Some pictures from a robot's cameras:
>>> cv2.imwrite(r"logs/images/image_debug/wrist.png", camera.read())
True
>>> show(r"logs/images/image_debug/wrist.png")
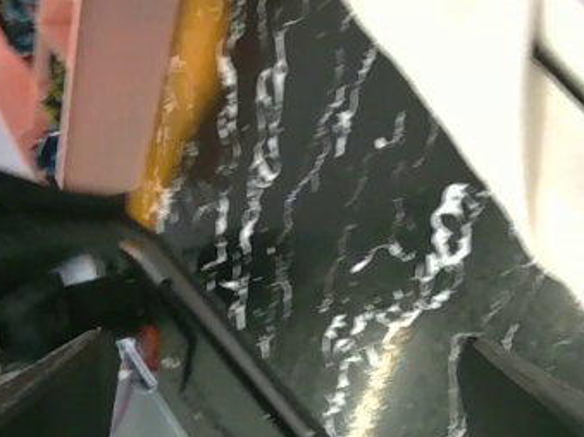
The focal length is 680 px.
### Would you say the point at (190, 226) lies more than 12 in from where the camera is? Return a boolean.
true

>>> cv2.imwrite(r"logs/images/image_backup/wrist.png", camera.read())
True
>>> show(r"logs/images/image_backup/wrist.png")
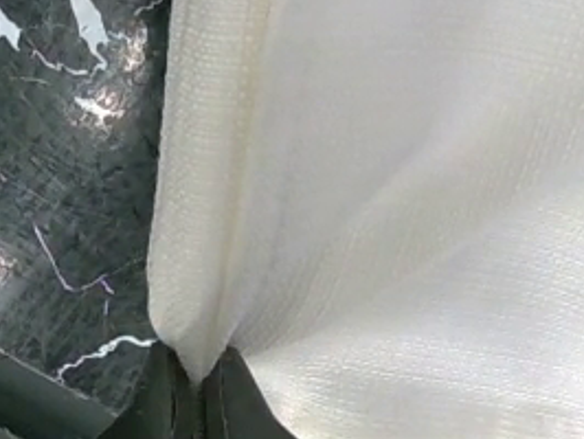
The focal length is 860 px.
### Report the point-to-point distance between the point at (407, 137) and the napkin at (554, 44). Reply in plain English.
That's roughly 1.1 in.

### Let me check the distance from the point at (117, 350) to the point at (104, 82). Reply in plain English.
2.5 in

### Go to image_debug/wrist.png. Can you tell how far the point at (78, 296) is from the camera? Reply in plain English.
23.7 in, roughly.

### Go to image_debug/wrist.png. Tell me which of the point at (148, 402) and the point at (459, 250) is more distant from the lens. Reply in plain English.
The point at (148, 402) is deeper.

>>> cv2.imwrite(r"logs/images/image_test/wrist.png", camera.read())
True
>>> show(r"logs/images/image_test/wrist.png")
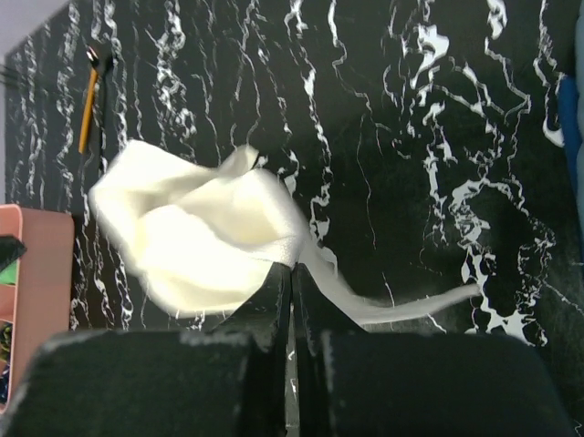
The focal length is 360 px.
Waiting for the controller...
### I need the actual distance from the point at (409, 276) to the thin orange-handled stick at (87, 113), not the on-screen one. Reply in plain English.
Somewhere around 22.6 in.

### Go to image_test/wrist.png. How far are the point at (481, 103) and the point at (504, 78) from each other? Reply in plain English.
Looks like 1.0 in.

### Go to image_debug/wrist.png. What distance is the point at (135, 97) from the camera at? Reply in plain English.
Somewhere near 21.3 in.

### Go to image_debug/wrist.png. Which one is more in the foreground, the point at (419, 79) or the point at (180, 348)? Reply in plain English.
The point at (419, 79) is closer.

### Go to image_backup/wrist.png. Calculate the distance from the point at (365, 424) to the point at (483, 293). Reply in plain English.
The distance is about 1.6 in.

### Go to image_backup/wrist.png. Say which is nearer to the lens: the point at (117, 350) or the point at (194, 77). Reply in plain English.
Looks like the point at (194, 77).

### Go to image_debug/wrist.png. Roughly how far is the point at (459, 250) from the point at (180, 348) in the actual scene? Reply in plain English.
Looks like 13.2 in.

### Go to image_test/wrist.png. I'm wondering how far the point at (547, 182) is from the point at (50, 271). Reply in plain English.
approx 25.7 in

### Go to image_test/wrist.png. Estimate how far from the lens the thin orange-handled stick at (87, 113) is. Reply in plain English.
That's 23.2 in.

